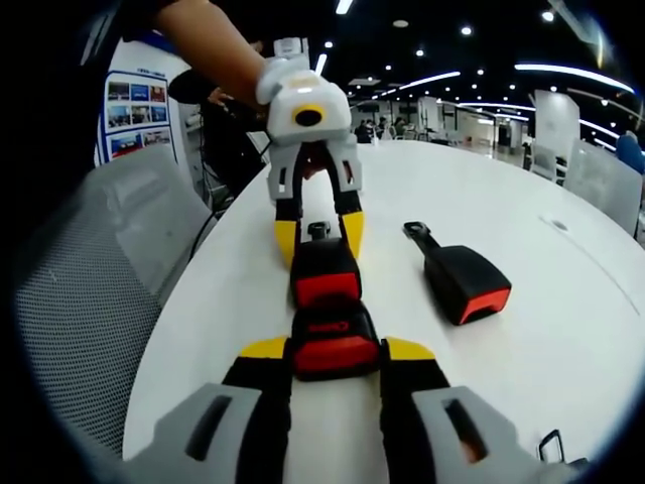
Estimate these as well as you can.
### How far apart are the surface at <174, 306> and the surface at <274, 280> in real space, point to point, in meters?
0.111

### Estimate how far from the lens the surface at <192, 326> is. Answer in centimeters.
14.5

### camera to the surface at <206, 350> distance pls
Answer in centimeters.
12.6

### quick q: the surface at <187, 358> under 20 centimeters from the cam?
yes

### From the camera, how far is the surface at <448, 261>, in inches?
5.7

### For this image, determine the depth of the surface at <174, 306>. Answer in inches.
6.6

